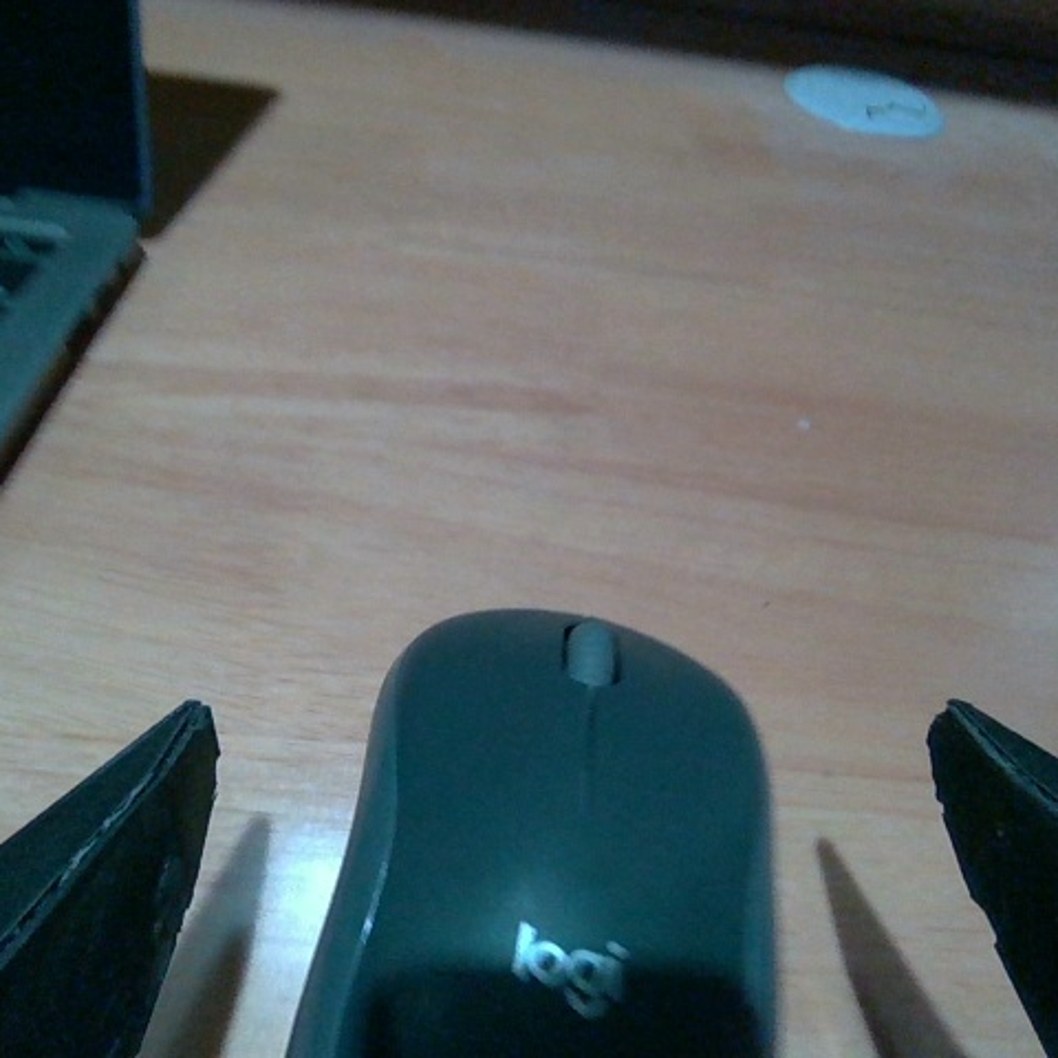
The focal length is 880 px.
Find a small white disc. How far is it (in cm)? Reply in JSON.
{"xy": [862, 102], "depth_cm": 40.2}
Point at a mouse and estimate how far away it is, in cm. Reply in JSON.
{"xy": [552, 860], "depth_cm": 9.6}
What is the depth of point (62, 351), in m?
0.20
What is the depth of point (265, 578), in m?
0.17
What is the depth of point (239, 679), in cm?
15.0
